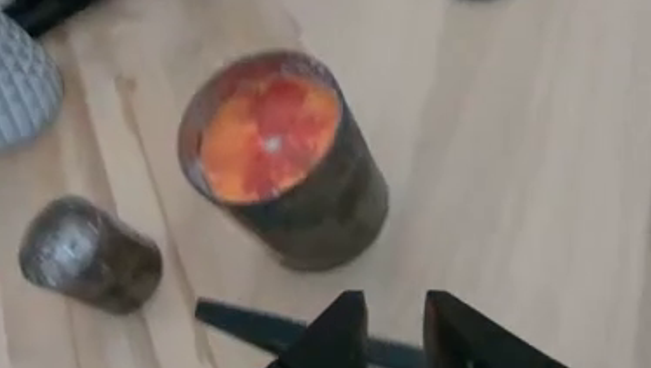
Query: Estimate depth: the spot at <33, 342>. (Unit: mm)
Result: 519
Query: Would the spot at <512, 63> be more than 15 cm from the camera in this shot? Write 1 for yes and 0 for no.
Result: 1
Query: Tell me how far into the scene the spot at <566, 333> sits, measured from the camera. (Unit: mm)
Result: 258
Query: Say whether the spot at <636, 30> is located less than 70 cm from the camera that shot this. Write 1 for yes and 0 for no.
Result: 1
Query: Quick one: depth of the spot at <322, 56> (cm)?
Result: 37.5
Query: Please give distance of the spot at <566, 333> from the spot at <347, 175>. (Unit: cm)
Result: 12.7
